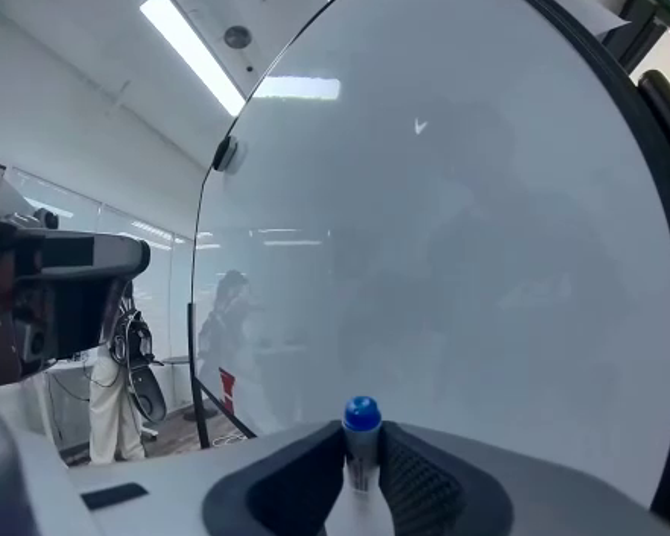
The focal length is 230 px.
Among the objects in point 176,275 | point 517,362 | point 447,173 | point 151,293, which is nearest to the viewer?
point 517,362

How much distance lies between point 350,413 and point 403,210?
0.449 ft

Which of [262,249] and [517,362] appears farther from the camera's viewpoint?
[262,249]

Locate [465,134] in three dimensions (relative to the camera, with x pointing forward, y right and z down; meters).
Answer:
(0.131, 0.083, -0.092)

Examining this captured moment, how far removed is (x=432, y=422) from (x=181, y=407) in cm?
376.3

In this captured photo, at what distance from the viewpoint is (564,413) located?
6.4 cm

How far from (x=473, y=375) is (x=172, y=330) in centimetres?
364.8

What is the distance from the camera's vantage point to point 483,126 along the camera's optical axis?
122 mm

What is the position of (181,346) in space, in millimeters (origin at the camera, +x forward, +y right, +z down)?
(2851, -2216, 1033)

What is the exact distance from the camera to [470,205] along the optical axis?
0.124 metres

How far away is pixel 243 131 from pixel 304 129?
0.394 m

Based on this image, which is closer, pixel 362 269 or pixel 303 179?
pixel 362 269

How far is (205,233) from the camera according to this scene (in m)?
0.751

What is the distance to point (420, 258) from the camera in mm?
145

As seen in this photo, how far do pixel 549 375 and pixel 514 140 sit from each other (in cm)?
13.4

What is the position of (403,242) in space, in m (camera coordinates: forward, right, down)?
(0.158, 0.048, -0.019)

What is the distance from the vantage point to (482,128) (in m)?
0.123

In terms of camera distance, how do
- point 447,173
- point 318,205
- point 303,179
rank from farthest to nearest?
point 303,179, point 318,205, point 447,173

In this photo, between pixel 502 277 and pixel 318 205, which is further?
pixel 318 205

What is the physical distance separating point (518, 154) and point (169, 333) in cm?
369.2

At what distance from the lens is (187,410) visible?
8.207ft

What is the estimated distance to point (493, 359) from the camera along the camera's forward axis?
100mm

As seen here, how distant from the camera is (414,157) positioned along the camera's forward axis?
6.34 inches
